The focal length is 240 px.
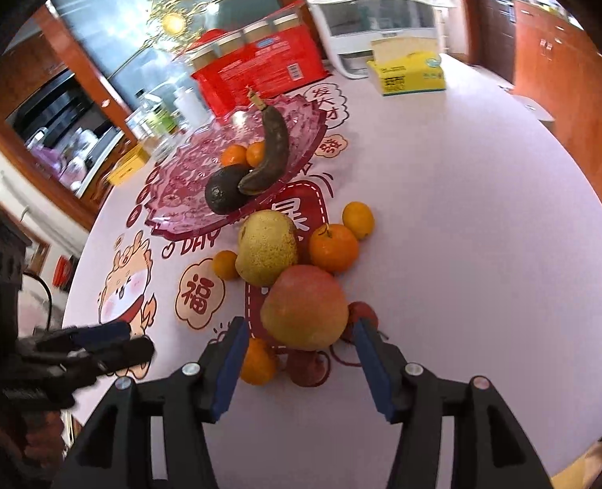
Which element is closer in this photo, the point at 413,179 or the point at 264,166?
the point at 413,179

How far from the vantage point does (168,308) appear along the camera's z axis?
27.7 cm

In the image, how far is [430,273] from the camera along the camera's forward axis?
0.646 feet

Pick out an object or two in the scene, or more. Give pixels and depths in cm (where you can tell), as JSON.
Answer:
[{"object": "white printed tablecloth", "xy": [459, 264], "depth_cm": 19.0}, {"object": "red-yellow apple", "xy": [304, 310], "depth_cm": 15.5}, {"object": "pink glass dish", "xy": [173, 208]}]

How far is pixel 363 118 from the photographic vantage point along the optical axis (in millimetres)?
349

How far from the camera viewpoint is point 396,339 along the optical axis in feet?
0.587

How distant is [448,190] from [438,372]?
7.53 inches

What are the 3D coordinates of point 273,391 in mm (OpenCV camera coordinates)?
(-25, 131, 187)

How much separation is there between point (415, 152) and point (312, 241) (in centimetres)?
19.3

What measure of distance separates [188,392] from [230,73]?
22.65 inches

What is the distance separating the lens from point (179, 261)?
314mm

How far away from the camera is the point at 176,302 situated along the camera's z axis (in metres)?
0.277

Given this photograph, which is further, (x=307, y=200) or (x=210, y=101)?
(x=210, y=101)

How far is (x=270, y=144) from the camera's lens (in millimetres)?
304

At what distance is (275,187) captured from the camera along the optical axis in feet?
0.695

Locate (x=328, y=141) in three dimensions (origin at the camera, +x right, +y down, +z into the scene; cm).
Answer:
(4.2, -15.5, 34.0)

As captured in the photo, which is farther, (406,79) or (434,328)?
(406,79)

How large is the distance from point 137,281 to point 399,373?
39.8 centimetres
